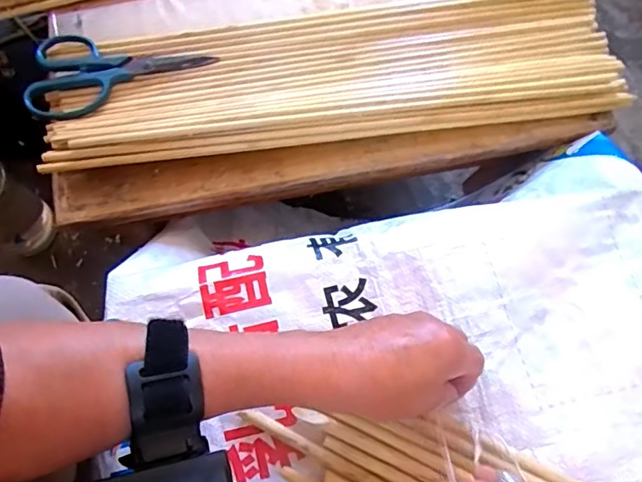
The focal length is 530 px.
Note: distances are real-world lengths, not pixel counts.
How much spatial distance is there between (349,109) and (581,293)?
9.79 inches

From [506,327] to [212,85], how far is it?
1.126 feet

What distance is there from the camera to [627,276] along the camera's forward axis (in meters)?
0.416

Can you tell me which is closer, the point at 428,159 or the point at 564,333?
the point at 564,333

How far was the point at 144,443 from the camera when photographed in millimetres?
260

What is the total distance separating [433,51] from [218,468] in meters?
0.428

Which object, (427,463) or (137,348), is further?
(427,463)

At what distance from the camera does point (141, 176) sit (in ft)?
1.610

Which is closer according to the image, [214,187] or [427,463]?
[427,463]

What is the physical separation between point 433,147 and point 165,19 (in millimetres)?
320

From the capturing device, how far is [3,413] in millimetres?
223

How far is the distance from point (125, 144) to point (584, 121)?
434mm

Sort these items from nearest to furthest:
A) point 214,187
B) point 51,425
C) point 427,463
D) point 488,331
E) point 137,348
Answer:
point 51,425 → point 137,348 → point 427,463 → point 488,331 → point 214,187

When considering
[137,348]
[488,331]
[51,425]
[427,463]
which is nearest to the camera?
[51,425]

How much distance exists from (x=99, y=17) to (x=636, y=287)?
1.885ft

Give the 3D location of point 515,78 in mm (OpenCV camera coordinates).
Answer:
(183, -154, 511)

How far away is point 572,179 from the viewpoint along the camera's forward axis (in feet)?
1.559

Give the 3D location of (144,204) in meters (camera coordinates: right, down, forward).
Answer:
(-0.165, -0.035, 0.483)

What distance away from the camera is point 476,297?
404mm

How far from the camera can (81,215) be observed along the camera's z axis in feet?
1.572

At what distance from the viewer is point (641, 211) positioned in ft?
1.415

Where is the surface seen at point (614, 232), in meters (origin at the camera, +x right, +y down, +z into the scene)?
(0.227, -0.007, 0.425)

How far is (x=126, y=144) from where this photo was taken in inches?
18.13
